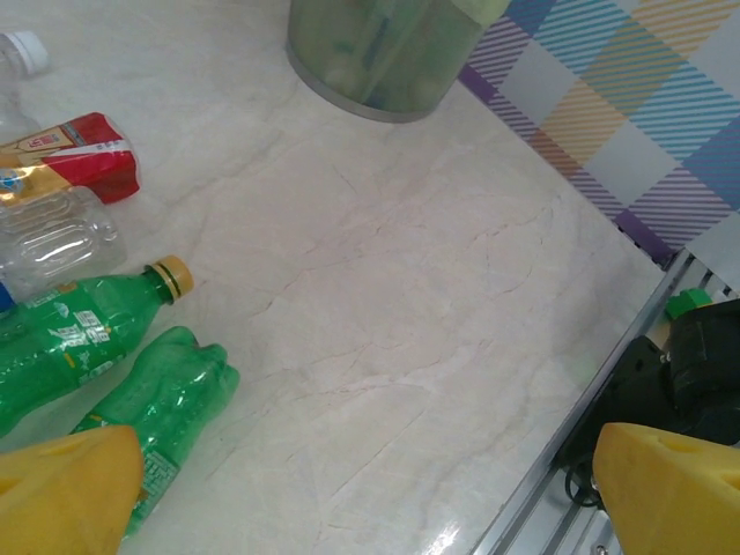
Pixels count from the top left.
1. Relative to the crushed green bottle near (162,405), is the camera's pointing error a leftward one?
no
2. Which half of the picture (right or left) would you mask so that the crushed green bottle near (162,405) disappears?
left
